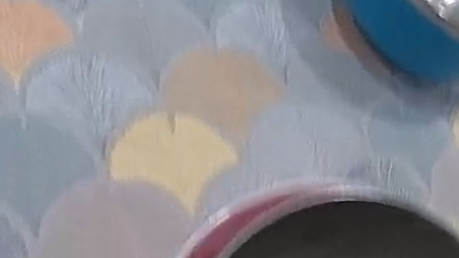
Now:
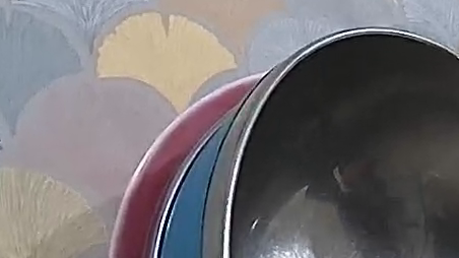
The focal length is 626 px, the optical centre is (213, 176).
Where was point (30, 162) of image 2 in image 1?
out of view
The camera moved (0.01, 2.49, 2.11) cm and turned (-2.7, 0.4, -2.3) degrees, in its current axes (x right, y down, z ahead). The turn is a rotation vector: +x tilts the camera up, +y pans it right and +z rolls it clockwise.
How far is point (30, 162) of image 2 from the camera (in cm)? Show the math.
Match in image 1: out of view, so can't triangulate
Depth by eye ≈ 20.8 cm
